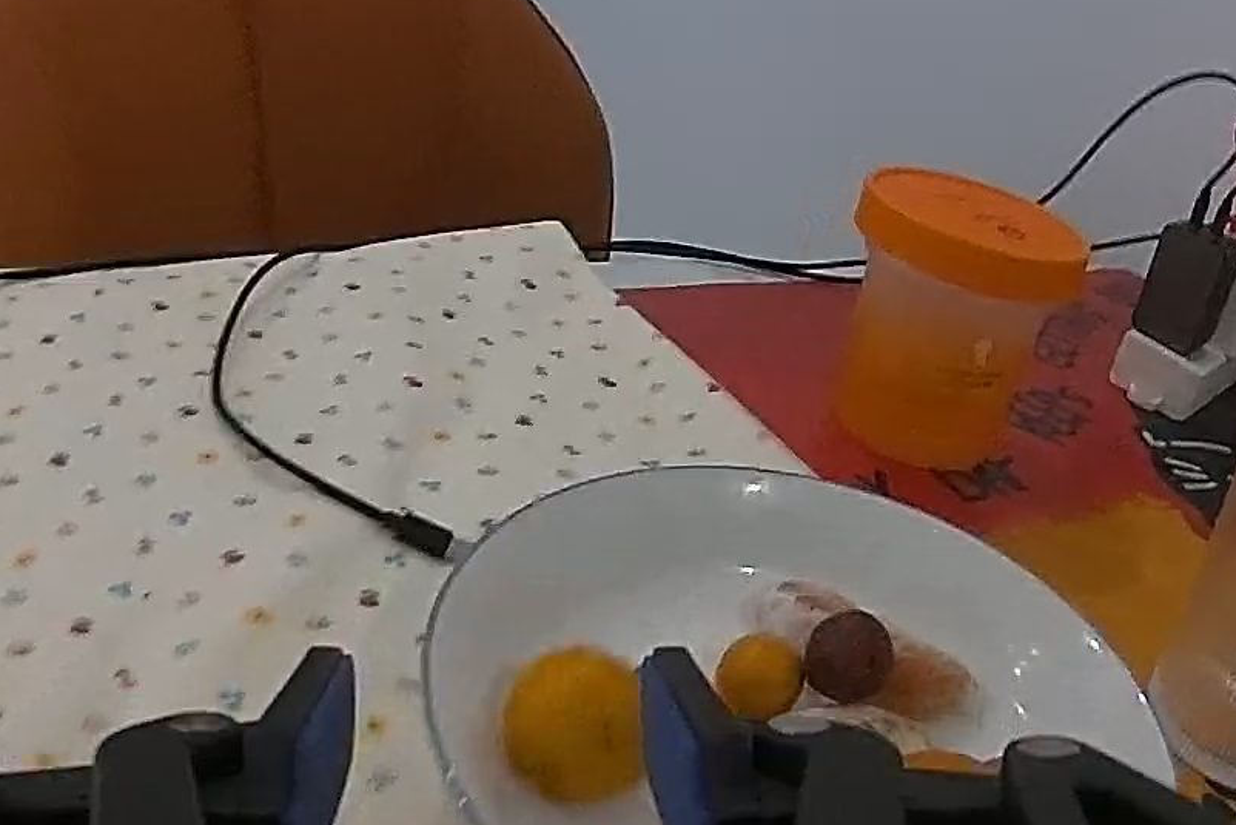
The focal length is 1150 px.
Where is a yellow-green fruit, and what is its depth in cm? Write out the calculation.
Position in the image: (570, 725)
Opposite edges: (566, 648), (575, 802)
Size in pixels = √((575 − 566)² + (802 − 648)²) = 154 px
True size ≈ 3.7 cm
Depth = focal length × true size ÷ size in pixels = 1150 × 3.7 ÷ 154 = 27.6 cm
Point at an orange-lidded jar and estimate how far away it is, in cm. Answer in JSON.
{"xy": [973, 267], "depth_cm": 40.5}
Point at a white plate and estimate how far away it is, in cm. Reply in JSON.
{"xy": [631, 566], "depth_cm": 33.1}
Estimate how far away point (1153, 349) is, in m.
0.546
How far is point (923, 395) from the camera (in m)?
0.444
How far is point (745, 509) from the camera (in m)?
0.349
